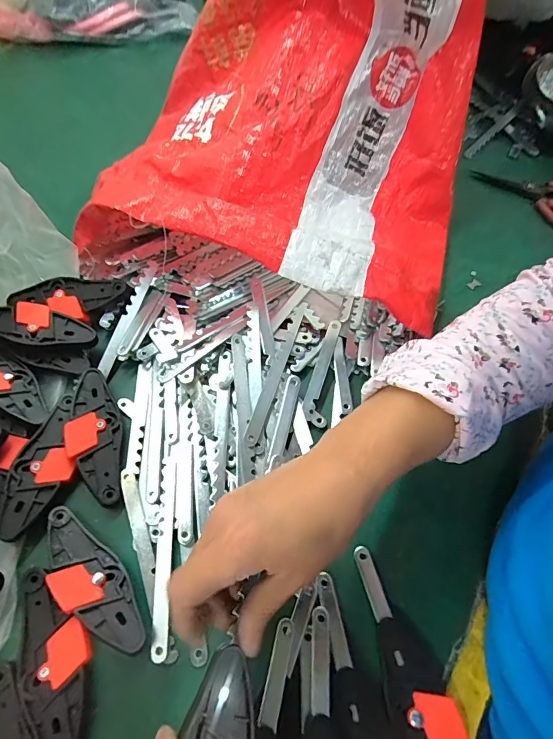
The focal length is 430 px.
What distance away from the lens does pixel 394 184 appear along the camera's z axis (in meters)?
0.469

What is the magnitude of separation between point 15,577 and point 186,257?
1.077 feet

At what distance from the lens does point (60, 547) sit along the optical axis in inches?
13.14

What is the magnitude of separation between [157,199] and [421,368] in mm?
269

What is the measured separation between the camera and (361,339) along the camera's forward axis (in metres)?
0.423

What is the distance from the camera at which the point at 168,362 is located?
1.325 ft

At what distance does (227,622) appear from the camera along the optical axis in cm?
25.7

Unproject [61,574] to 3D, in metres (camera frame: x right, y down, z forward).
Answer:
(-0.161, 0.153, 0.319)

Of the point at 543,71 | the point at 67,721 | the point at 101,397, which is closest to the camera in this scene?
the point at 67,721

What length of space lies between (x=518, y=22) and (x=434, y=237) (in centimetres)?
28.1

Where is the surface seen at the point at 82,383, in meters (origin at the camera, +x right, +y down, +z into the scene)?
(-0.180, 0.013, 0.395)

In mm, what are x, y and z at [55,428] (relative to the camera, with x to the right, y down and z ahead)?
(-196, 52, 377)

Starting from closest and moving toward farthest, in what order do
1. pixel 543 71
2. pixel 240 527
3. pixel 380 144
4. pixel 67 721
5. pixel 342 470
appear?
pixel 240 527 < pixel 342 470 < pixel 67 721 < pixel 380 144 < pixel 543 71

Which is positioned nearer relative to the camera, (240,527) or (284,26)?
(240,527)

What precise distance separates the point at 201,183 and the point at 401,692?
459 mm

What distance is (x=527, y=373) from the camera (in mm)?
282

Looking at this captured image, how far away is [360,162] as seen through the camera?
1.484 feet

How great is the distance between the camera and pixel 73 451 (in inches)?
14.29

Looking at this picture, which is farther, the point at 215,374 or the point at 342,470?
the point at 215,374

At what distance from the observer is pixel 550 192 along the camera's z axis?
0.514m

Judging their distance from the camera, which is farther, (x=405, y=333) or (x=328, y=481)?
(x=405, y=333)

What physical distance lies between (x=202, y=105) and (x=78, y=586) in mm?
473

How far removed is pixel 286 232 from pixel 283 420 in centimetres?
17.1
